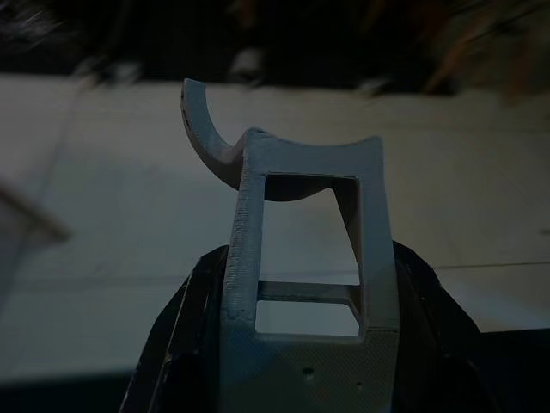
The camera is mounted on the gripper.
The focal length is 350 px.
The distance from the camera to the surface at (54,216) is 901 mm.
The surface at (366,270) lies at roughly 80 mm from the camera.
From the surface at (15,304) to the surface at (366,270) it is 979 mm.
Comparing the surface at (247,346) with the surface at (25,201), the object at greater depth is the surface at (25,201).
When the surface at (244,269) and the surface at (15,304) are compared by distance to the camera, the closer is the surface at (244,269).
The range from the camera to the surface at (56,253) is 857 mm.
